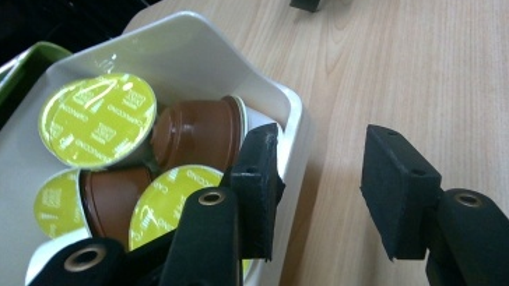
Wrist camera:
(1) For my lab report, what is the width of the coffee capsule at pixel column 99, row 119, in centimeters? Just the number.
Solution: 5.9
